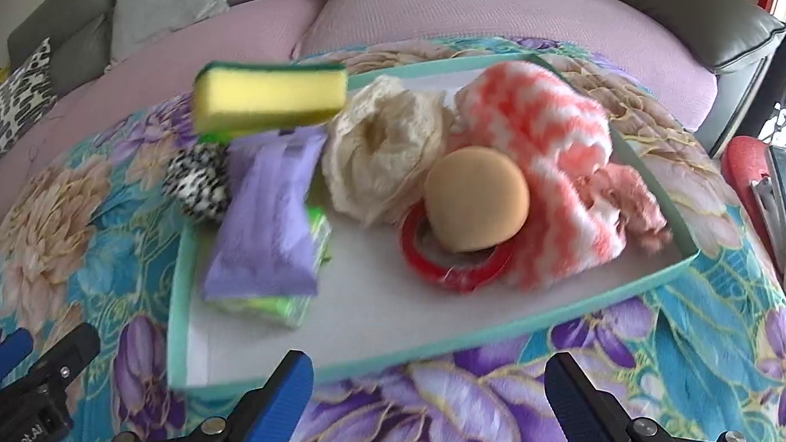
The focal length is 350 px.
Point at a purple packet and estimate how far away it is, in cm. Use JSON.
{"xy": [267, 229], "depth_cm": 15.3}
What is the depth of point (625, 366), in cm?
15.6
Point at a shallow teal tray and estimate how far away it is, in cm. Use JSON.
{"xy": [410, 323], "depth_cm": 17.5}
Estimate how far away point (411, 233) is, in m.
0.179
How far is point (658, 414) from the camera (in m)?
0.139
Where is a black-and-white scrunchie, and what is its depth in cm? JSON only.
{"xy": [199, 189], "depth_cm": 17.7}
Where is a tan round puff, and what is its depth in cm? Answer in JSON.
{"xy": [476, 200], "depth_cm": 15.6}
